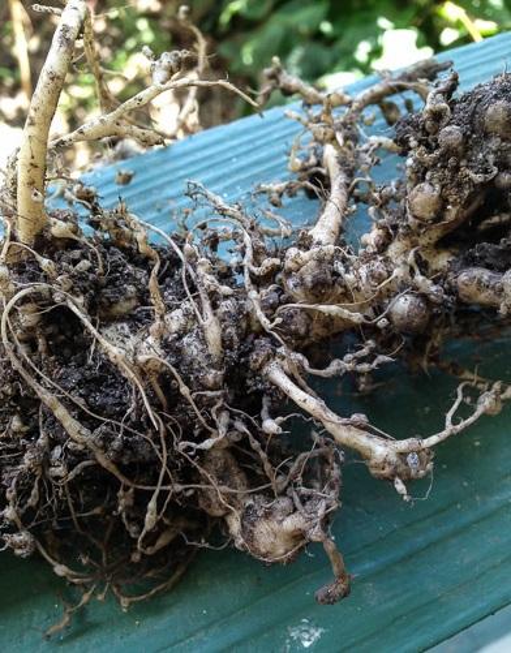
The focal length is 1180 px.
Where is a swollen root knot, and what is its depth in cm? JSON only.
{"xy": [403, 464], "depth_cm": 32.1}
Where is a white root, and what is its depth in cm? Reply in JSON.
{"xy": [137, 103], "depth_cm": 34.0}
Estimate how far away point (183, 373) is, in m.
0.343
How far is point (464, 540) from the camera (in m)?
0.358
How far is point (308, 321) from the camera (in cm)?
35.0
